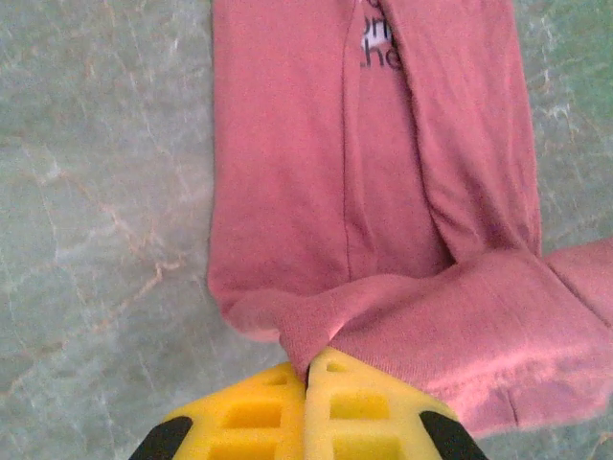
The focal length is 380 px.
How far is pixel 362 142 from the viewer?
0.756ft

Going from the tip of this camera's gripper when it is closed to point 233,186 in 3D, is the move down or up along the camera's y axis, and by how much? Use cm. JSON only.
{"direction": "up", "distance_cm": 5.8}

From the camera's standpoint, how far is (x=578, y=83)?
1.001 ft

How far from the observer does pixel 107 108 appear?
0.616 feet

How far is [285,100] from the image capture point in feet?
0.708

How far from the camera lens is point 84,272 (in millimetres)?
178

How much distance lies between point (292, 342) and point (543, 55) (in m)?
0.328

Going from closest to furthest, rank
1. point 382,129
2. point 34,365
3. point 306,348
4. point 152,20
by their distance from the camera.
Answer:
point 306,348, point 34,365, point 152,20, point 382,129

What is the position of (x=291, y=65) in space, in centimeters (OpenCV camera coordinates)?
(-0.6, -9.7, 22.1)

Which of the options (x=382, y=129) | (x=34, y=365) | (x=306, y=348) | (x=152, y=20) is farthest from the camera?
(x=382, y=129)

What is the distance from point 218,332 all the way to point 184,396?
3.5 cm

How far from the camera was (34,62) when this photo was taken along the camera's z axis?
0.179 meters

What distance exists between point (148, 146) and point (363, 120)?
0.126 m

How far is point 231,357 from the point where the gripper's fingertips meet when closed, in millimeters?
114

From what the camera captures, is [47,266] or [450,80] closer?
[47,266]

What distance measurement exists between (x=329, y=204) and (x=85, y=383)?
0.497 ft

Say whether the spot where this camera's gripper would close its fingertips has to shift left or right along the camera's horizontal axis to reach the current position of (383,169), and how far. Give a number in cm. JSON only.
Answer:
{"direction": "right", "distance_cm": 4.9}

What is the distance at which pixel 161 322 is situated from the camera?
0.614ft

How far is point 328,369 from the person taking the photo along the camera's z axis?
83 mm

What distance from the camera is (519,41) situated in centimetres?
28.7

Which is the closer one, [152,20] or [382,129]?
[152,20]

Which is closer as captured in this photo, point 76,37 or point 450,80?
point 76,37

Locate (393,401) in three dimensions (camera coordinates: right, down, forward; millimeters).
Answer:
(17, 31, 68)

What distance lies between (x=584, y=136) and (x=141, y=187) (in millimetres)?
334

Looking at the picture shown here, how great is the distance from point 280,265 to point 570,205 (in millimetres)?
238

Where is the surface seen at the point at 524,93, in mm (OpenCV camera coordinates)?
(165, -102, 277)

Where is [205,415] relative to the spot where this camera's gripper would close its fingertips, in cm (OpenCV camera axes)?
(-1.8, -0.3, -2.9)
